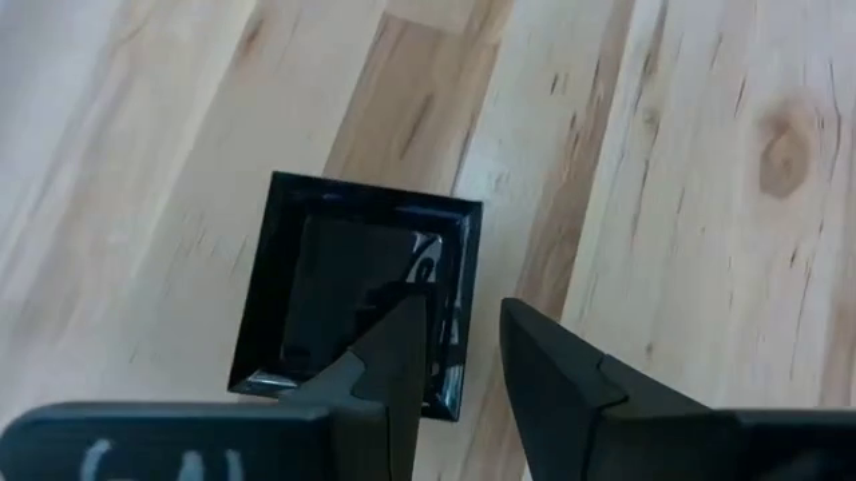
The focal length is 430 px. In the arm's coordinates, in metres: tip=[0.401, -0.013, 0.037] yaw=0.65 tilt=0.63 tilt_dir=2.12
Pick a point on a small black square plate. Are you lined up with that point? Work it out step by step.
Small black square plate: at (364, 245)
Spot straight below the gripper: (467, 322)
Gap right in the picture: about -0.028 m
Gap up in the picture: about 0.024 m
Picture right, in the arm's axes = (cos(yaw), sin(yaw)) = (cos(0.65), sin(0.65)) = (0.796, 0.605)
Picture up, in the arm's axes = (-sin(yaw), cos(yaw)) = (-0.605, 0.796)
Move = gap right * picture right + gap up * picture up = -0.028 * (0.796, 0.605) + 0.024 * (-0.605, 0.796) = (-0.037, 0.002) m
Goal = tip + move = (0.401, -0.013) + (-0.037, 0.002) = (0.364, -0.011) m
Distance to move = sqrt((-0.037)^2 + 0.002^2) = 0.037 m
Lined up (within 0.02 m)? 0.037 >= 0.02, so no
